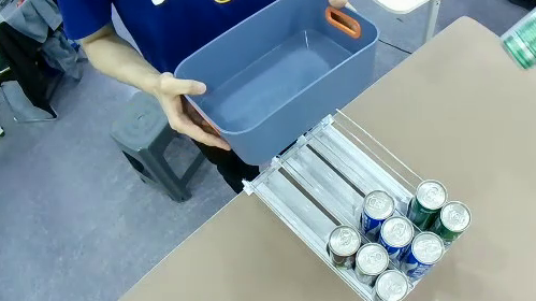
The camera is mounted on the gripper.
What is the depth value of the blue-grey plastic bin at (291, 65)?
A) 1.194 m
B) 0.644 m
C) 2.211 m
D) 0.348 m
B

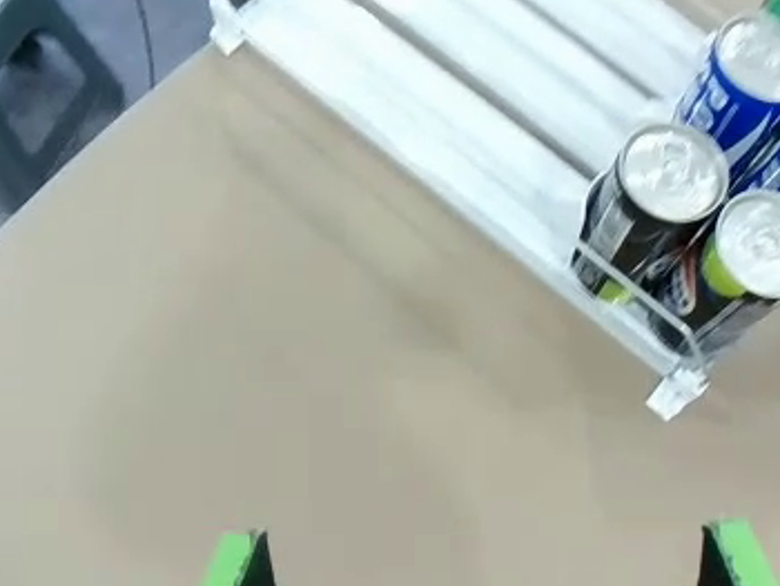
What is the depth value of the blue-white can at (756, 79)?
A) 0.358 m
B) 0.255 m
A

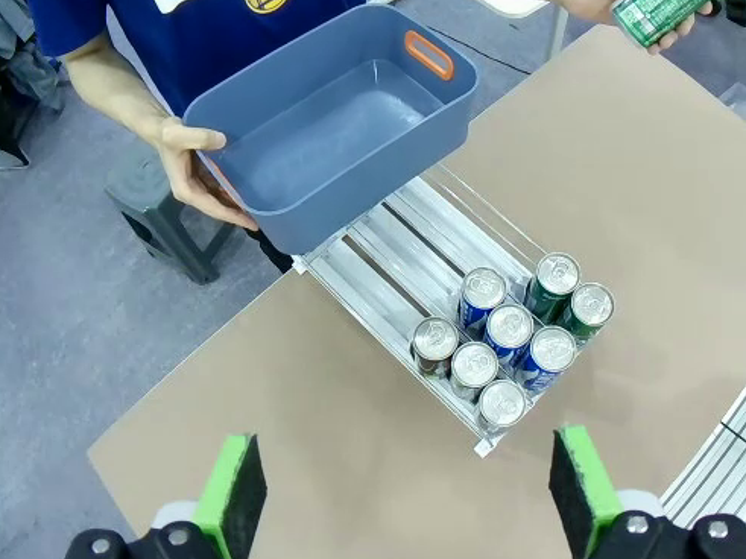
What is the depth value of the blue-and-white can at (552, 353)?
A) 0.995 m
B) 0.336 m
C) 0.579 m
C

